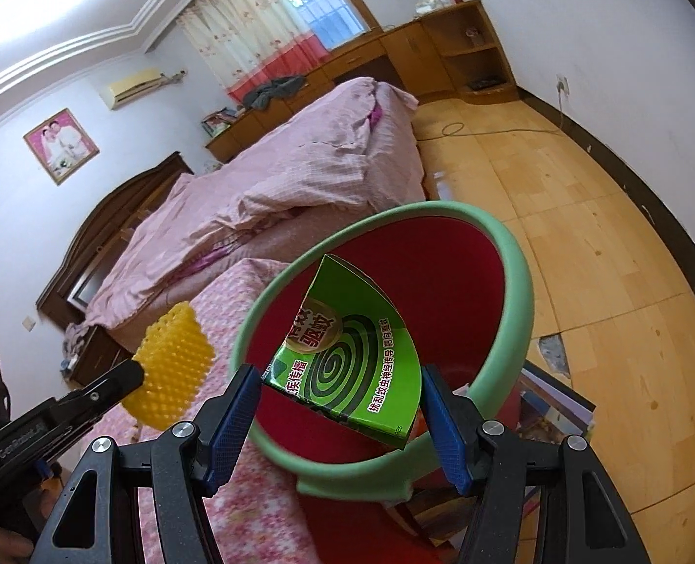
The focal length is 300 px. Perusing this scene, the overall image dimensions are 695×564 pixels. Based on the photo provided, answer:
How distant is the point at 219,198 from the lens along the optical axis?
135.5cm

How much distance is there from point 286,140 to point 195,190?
50.44 inches

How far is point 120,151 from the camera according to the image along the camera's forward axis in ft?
6.770

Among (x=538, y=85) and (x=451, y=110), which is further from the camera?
(x=451, y=110)

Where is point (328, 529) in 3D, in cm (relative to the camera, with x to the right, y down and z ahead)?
(-1.3, 19.2, 17.6)

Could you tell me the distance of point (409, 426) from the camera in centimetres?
9.3

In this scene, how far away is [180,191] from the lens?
7.752 ft

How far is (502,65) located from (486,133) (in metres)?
0.737

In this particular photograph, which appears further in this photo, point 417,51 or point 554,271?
point 417,51

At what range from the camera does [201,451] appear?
2.64 inches

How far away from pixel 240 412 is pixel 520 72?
7.248 ft

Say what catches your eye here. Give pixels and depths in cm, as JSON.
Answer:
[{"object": "green mosquito-coil box", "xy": [353, 367], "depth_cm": 11.5}]

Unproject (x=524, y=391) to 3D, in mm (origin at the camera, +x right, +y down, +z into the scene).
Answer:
(235, 142, 333)

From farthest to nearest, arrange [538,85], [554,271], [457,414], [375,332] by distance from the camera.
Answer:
[538,85] → [554,271] → [375,332] → [457,414]

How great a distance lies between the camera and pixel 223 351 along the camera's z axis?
12.39 inches

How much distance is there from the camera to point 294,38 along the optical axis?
7.695 feet

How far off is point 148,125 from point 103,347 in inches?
92.86

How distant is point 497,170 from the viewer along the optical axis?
1.241 metres
